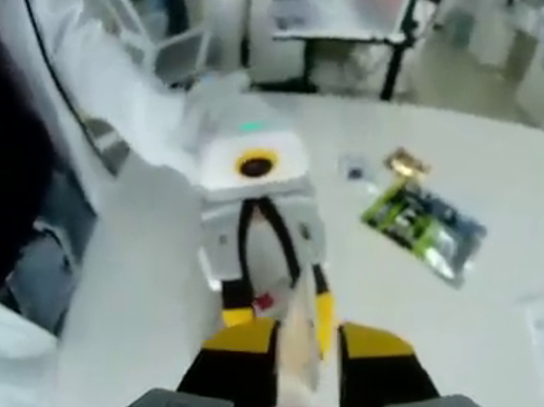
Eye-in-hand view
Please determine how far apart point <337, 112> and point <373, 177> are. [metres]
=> 0.174 metres
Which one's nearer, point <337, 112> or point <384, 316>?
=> point <384, 316>
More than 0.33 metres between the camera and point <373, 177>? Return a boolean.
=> true
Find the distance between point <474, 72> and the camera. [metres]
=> 2.530 metres
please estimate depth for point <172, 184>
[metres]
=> 0.409 metres
